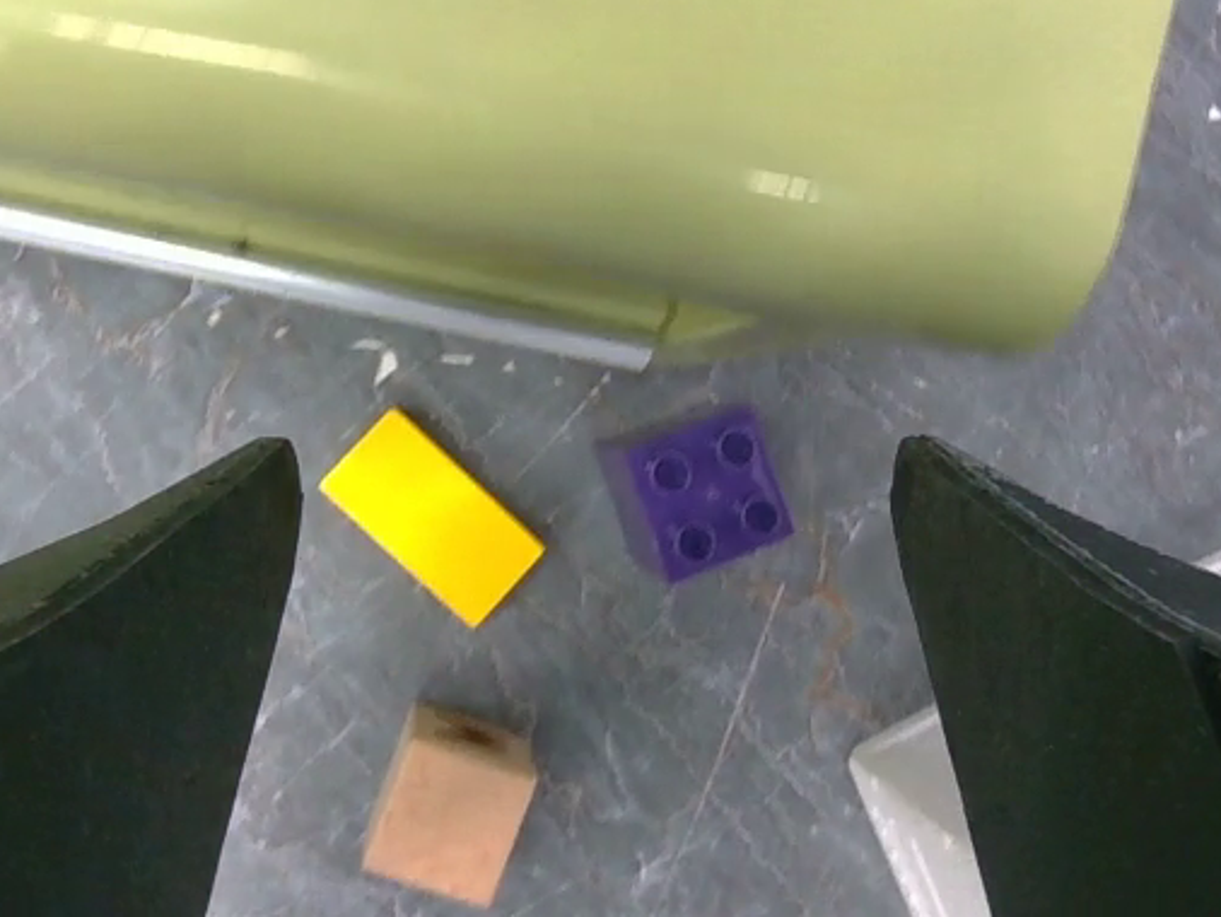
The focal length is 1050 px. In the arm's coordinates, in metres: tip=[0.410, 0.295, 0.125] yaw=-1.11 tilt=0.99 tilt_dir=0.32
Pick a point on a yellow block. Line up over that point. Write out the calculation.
Yellow block: at (401, 488)
Spot straight below the gripper: (503, 445)
Offset right in the image ≈ -0.026 m
Offset up in the image ≈ -0.009 m
Image right, in the arm's axes = (cos(yaw), sin(yaw)) = (cos(-1.11), sin(-1.11)) = (0.445, -0.896)
Image up, in the arm's axes = (-sin(yaw), cos(yaw)) = (0.896, 0.445)
Move = offset right × image right + offset up × image up = -0.026 × (0.445, -0.896) + (-0.009) × (0.896, 0.445) = (-0.020, 0.019) m
Target = tip + move = (0.410, 0.295) + (-0.020, 0.019) = (0.390, 0.314) m
Distance to move = √((-0.020)² + 0.019²) = 0.028 m
Already lined up (within 0.02 m)? 0.028 ≥ 0.02, so no
